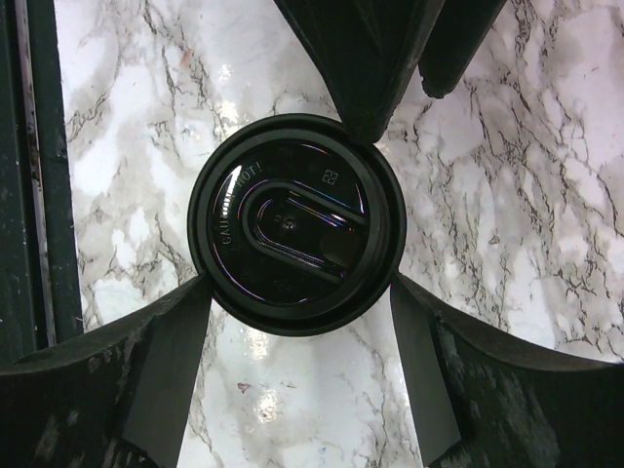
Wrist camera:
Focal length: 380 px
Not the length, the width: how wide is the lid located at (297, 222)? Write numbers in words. Nine centimetres
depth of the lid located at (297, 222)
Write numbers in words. Fourteen centimetres
